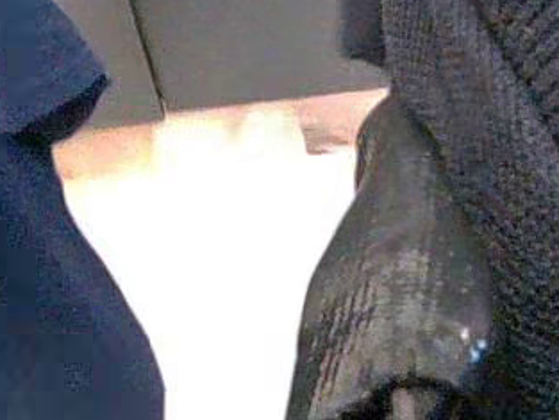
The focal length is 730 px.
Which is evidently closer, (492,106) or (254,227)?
(492,106)

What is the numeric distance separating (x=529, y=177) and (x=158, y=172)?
100.3 cm

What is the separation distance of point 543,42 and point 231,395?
2.676 ft

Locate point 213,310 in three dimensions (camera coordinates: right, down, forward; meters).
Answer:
(-0.077, 0.118, 0.903)

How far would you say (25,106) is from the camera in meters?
0.36

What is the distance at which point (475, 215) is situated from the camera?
5.9cm

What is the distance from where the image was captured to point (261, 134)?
3.492 ft

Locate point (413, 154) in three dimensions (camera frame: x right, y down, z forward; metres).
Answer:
(0.012, -0.005, 0.066)

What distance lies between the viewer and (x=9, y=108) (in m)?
0.35

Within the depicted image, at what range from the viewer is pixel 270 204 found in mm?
985

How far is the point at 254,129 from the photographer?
3.522 feet

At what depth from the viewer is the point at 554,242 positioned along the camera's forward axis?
0.186ft

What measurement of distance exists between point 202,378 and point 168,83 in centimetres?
33.8

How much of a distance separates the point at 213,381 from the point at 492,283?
2.688 feet

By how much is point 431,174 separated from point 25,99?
1.072 feet

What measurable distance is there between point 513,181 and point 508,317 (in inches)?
0.45

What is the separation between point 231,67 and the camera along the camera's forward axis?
714 millimetres

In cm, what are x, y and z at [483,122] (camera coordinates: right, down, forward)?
(1.7, -0.7, 5.8)

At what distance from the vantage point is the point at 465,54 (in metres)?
0.06

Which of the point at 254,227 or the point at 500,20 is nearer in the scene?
the point at 500,20
